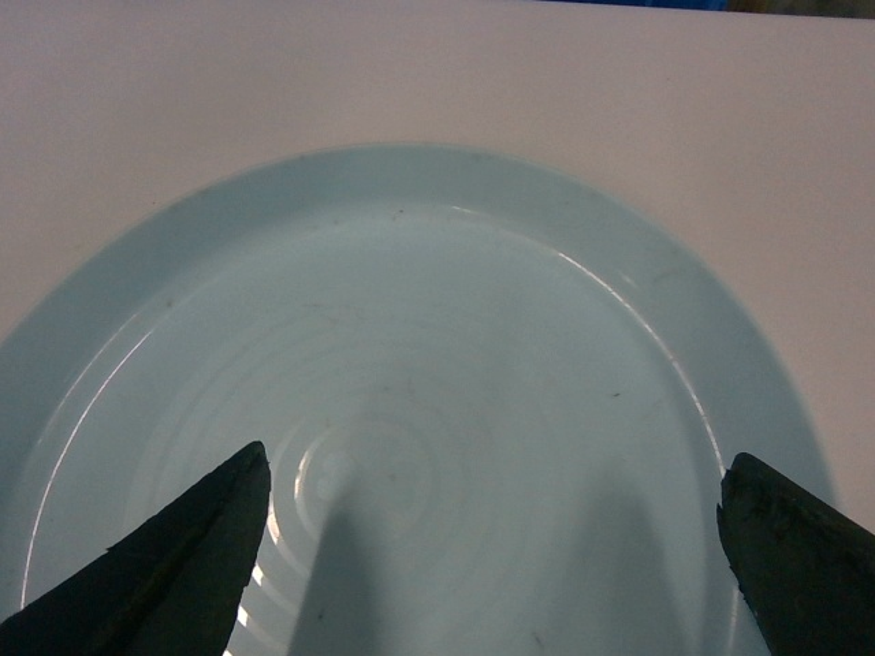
With respect to the fingers, the tray at column 412, row 313 is located on the left.
The tray at column 412, row 313 lies ahead of the gripper tips, along the gripper axis, by 5.4 centimeters.
The up/down move of the end effector in its own frame that lines it up with the tray at column 412, row 313 is 0.3 centimeters up.
